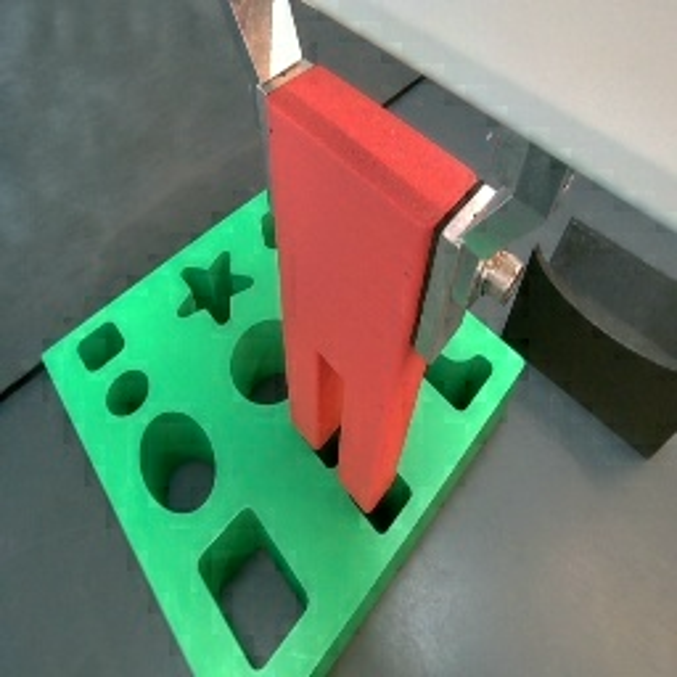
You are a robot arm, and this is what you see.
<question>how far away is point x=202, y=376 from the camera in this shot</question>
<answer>268 mm.</answer>
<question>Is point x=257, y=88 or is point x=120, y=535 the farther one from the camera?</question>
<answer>Point x=120, y=535.</answer>
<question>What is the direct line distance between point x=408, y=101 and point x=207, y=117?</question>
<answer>266 mm.</answer>
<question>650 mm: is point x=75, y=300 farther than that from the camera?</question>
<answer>Nope.</answer>
